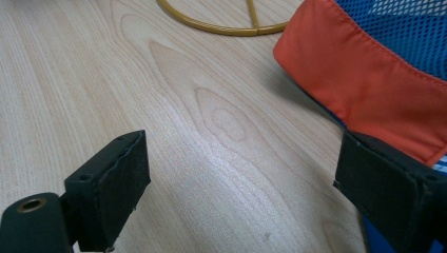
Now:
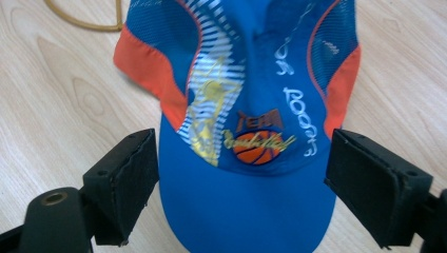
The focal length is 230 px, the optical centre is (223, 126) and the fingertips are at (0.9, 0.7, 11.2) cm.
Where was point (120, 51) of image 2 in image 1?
[300, 34]
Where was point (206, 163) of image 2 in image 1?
out of view
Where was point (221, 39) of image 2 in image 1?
out of view
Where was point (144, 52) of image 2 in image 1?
[344, 34]
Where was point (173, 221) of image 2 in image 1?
out of view
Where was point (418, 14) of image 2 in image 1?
out of view
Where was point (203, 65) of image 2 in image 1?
out of view
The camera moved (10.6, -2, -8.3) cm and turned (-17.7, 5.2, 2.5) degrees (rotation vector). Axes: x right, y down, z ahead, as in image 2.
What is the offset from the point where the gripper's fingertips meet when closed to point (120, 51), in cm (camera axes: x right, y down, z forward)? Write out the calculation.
In image 1: (300, 34)
Lens distortion: small
Without the rotation = (300, 34) rotated by (17.7, -5.2, -2.5) degrees = (284, -63)
Parallax in x = 284 - 120 = 164 px
Pixels from centre = 284 - 223 = 61 px
Depth = (focal length * move right - pixels from centre * move ahead) / parallax = (230 * 10.6 - 61 * (-8.3)) / 164 = (2438 - (-506.3)) / 164 = 2944.3 / 164 = 18.0 cm
Right of the camera = (x - centre x) * depth / focal length = (120 - 223) * 18.0 / 230 = -8.1 cm
Down from the camera = (y - centre y) * depth / focal length = (51 - 126) * 18.0 / 230 = -5.9 cm
Offset = (right, down, depth) - fingertips = (-8.1, -5.9, 18.0) - (0.9, 0.7, 11.2) = (-9.0, -6.6, 6.8) cm
Between the fingers? no
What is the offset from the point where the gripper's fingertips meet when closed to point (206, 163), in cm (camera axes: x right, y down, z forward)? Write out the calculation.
In image 1: out of view, so can't triangulate
Depth by eye ≈ 18.4 cm
Right of the camera = (x - centre x) * depth / focal length = (206 - 223) * 18.4 / 230 = -1.4 cm
Down from the camera = (y - centre y) * depth / focal length = (163 - 126) * 18.4 / 230 = 3.0 cm
Offset = (right, down, depth) - fingertips = (-1.4, 3.0, 18.4) - (0.9, 0.7, 11.2) = (-2.3, 2.3, 7.2) cm
Between the fingers? no
